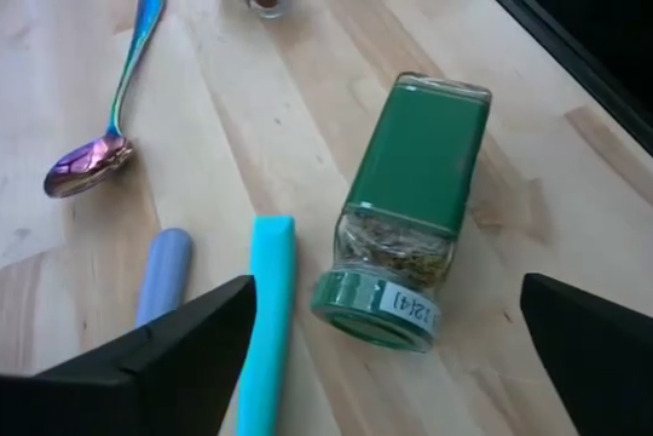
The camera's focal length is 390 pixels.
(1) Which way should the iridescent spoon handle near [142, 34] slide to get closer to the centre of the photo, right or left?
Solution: Right
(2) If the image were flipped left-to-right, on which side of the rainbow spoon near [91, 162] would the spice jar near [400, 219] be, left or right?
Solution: Left
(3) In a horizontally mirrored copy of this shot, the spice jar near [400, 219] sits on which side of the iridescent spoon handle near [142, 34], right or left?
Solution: Left
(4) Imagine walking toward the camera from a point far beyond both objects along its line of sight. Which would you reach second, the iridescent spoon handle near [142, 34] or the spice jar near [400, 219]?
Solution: The spice jar
